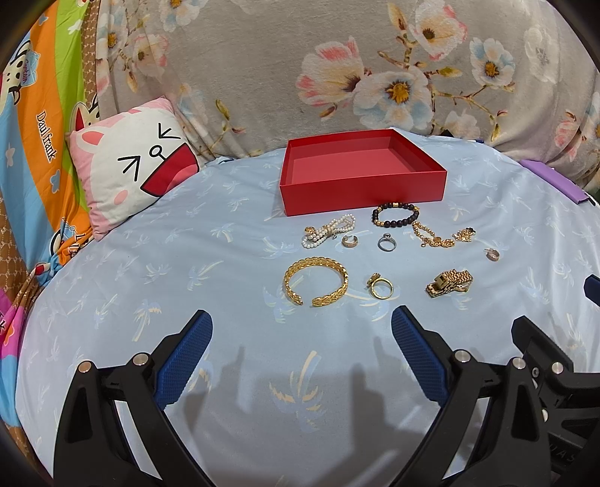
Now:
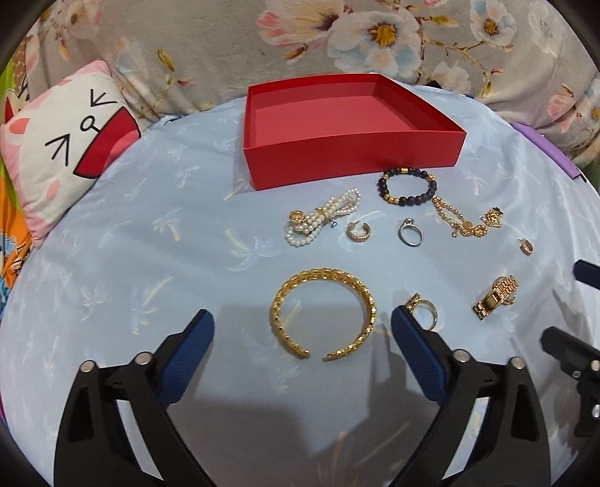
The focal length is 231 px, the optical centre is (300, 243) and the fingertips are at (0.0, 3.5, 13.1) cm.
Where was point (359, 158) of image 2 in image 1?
[362, 195]
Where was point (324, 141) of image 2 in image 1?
[338, 182]
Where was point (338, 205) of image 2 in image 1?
[337, 224]
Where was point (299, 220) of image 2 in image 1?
[311, 232]
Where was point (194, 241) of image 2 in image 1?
[241, 243]
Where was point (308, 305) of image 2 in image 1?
[307, 278]
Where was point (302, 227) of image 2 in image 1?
[312, 236]
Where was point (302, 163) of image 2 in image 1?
[319, 198]
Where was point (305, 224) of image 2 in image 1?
[314, 234]
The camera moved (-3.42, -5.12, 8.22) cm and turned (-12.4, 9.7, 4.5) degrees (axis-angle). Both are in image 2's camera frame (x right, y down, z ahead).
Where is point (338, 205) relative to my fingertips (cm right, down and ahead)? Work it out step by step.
Same point in image 1: (337, 224)
Lens distortion: small
Without the rotation = (337, 224) rotated by (12.4, -9.7, -4.5) degrees = (295, 171)
Shift in x = 295 - 338 = -43 px
Pixels from centre = 295 - 300 = -5 px
Depth = (focal length × move right - pixels from centre × move ahead) / shift = (231 × (-3.42) - (-5) × 8.22) / (-43) = (-790.02 - (-41.1)) / (-43) = -748.92 / (-43) = 17.4 cm
Right of the camera = (x - centre x) × depth / focal length = (338 - 300) × 17.4 / 231 = 2.9 cm
Down from the camera = (y - centre y) × depth / focal length = (205 - 243) × 17.4 / 231 = -2.9 cm
From the fingertips = (right, down, depth) - fingertips = (2.9, -2.9, 17.4) - (0.0, 3.5, 13.1) = (2.9, -6.4, 4.3) cm
Is that point where the fingertips would close? no
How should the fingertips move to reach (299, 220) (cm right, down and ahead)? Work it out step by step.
Same point in image 1: (311, 232)
Lens distortion: small
Without the rotation = (311, 232) rotated by (12.4, -9.7, -4.5) degrees = (268, 181)
Shift in y = 181 - 220 = -39 px
Pixels from centre = 181 - 243 = -62 px
Depth = (focal length × move down - pixels from centre × move ahead) / shift = (231 × (-5.12) - (-62) × 8.22) / (-39) = (-1182.72 - (-509.64)) / (-39) = -673.08 / (-39) = 17.3 cm
Right of the camera = (x - centre x) × depth / focal length = (299 - 300) × 17.3 / 231 = -0.1 cm
Down from the camera = (y - centre y) × depth / focal length = (220 - 243) × 17.3 / 231 = -1.7 cm
From the fingertips = (right, down, depth) - fingertips = (-0.1, -1.7, 17.3) - (0.0, 3.5, 13.1) = (-0.1, -5.2, 4.2) cm
Is that point where the fingertips would close? no
